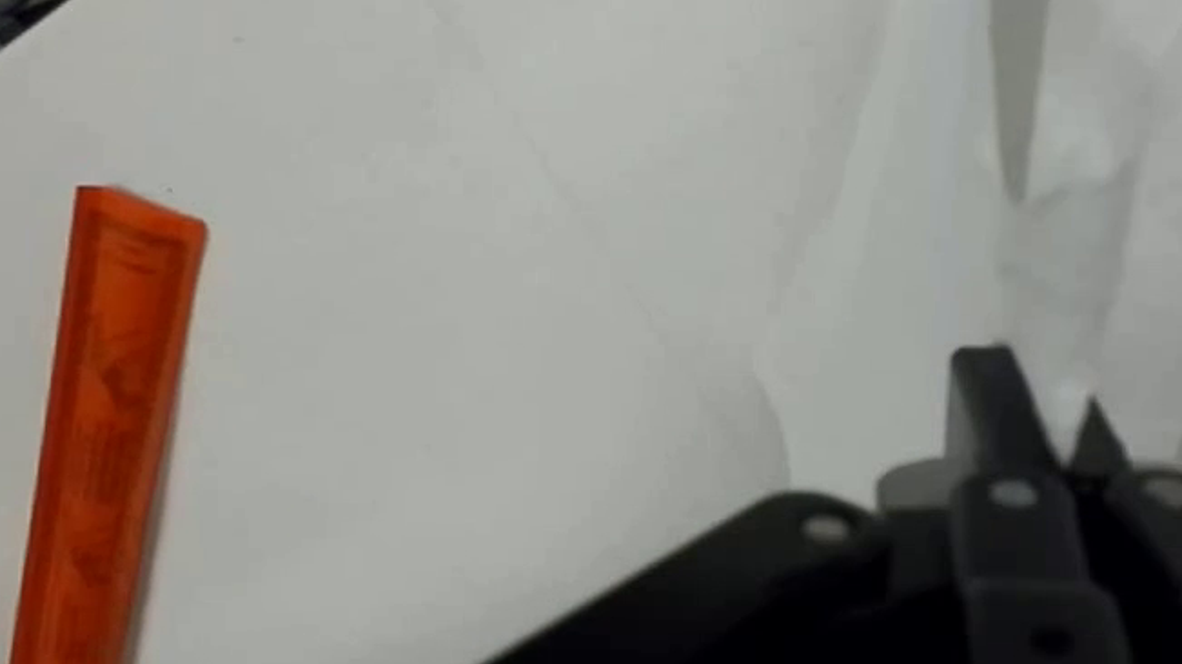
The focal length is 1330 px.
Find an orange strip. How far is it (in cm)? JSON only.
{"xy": [108, 501], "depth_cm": 33.9}
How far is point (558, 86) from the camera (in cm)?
27.4
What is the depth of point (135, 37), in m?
0.284
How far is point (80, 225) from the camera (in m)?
0.303
